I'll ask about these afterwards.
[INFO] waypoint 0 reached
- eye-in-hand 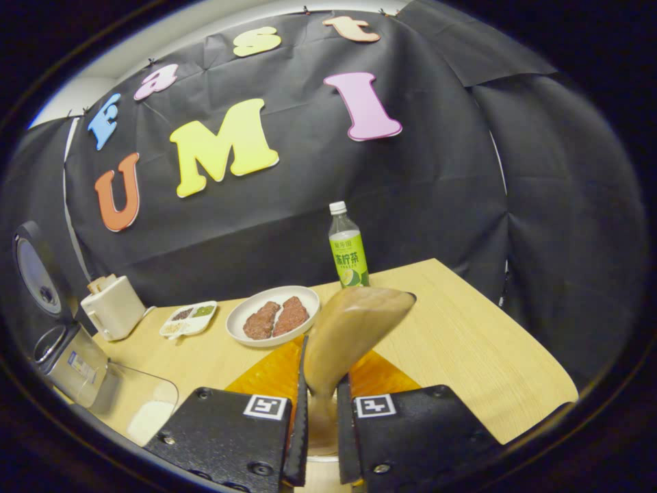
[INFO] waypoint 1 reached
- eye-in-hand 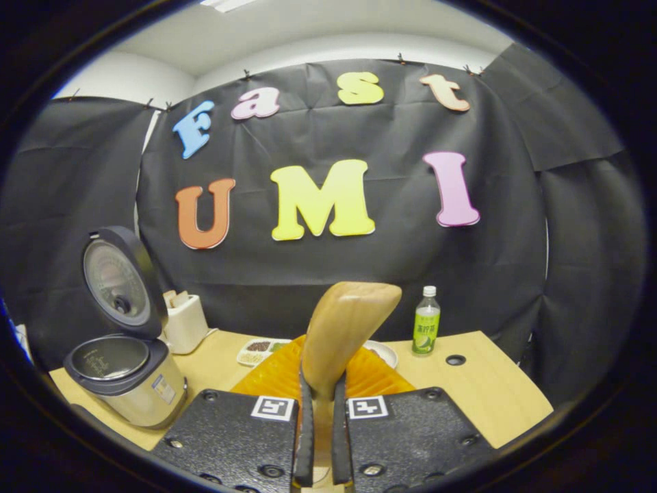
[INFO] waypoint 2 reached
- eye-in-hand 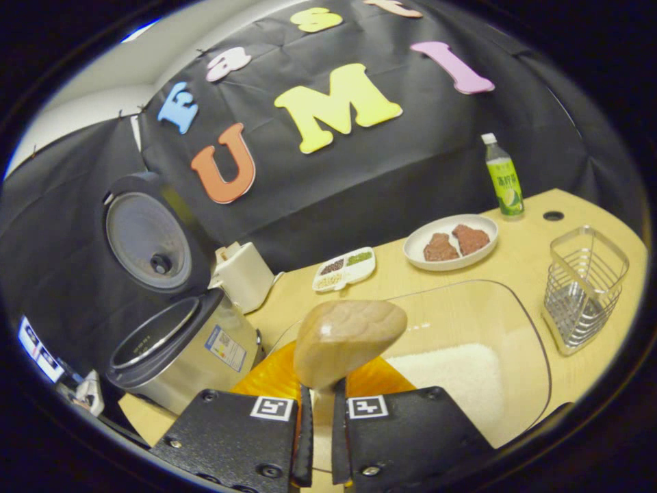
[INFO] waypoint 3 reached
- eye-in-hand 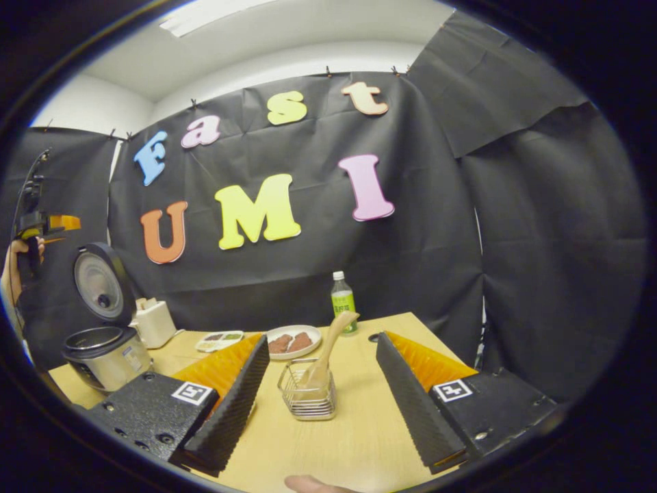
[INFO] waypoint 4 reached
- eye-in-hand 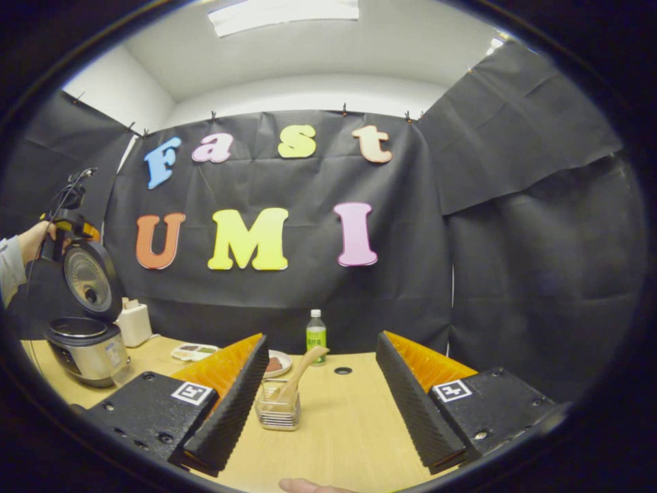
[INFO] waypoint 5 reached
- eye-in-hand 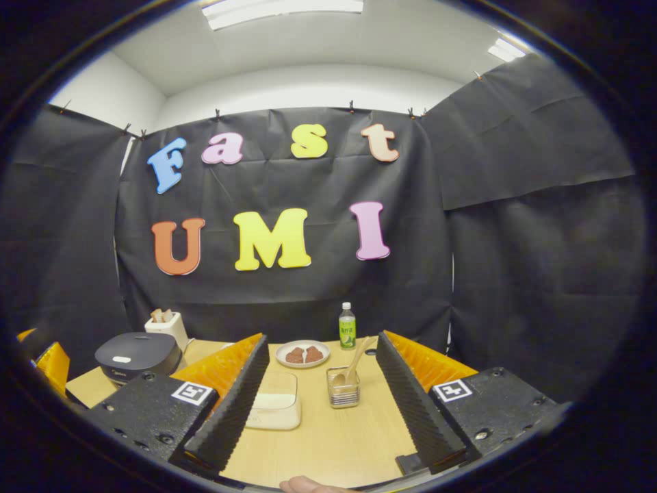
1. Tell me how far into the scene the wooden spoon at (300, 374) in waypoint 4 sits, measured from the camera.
Roughly 13.4 inches.
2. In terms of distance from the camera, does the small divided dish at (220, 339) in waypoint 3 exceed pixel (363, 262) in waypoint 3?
No.
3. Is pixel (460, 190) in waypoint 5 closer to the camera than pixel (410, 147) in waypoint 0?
No.
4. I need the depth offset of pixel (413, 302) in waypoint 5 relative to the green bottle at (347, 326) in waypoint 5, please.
Roughly 10.2 inches.
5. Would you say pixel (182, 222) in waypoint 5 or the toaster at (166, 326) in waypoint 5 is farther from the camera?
Pixel (182, 222) in waypoint 5.
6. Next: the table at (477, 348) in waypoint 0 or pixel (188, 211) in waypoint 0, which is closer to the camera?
The table at (477, 348) in waypoint 0.
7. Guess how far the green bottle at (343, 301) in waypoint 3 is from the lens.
Roughly 24.0 inches.
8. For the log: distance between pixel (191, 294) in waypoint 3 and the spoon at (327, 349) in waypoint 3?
Roughly 31.4 inches.
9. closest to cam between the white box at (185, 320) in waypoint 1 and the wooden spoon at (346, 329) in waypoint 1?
The wooden spoon.
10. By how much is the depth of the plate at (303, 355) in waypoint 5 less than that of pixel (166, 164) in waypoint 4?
8.8 inches.
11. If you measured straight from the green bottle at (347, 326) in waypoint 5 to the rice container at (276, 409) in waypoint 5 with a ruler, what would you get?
Roughly 18.6 inches.
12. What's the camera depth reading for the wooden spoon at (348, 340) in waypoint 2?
Roughly 2.8 inches.
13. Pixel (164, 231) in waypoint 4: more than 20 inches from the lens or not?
Yes.
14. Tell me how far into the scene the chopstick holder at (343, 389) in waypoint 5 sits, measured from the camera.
Roughly 16.2 inches.
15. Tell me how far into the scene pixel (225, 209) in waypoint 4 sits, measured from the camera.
Roughly 36.8 inches.
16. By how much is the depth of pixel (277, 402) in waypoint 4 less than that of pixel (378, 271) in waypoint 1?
16.7 inches.
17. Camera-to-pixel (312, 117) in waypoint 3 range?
Roughly 34.6 inches.
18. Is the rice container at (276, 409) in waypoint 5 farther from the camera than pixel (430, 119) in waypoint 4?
No.
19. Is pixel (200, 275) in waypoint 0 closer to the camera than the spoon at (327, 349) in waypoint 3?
No.
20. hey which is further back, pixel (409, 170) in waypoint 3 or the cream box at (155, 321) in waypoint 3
Pixel (409, 170) in waypoint 3.
